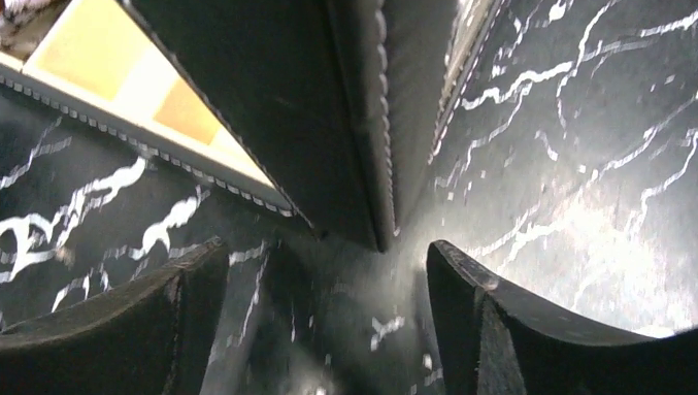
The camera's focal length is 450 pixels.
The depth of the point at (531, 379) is 67 millimetres.
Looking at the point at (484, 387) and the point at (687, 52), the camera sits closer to the point at (484, 387).
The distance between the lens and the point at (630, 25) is 200 millimetres.
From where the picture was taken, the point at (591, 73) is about 195 millimetres away.
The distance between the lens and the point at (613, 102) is 190 millimetres.
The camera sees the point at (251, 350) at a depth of 177 millimetres.
